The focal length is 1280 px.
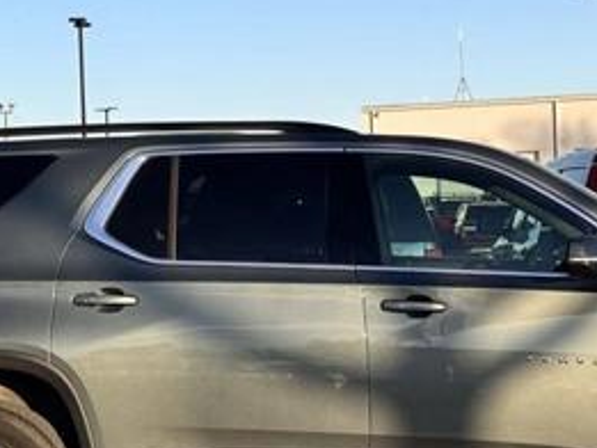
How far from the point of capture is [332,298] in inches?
201

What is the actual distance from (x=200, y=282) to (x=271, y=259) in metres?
0.30

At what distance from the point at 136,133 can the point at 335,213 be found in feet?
3.15

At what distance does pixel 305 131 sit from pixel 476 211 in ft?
2.66

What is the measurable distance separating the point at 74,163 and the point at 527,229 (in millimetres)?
1911

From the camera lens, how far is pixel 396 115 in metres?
54.4

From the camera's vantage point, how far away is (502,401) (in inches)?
197

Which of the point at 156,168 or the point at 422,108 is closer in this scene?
the point at 156,168

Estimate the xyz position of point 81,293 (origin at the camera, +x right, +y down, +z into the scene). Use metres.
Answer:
(-0.87, 0.28, 5.18)

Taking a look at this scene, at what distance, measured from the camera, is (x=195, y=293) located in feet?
16.8

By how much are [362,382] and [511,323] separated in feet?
2.06

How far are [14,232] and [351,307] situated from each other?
1.43 meters

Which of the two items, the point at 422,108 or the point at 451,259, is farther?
the point at 422,108

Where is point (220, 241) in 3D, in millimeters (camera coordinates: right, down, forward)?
(-318, 69, 5276)

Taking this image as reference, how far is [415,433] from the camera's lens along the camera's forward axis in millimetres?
5062

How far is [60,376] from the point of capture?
17.0 ft

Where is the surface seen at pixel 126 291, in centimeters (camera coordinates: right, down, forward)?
(-68, 27, 517)

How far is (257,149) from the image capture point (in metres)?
5.38

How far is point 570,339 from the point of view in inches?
196

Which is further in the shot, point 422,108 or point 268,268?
point 422,108

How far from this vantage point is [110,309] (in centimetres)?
515
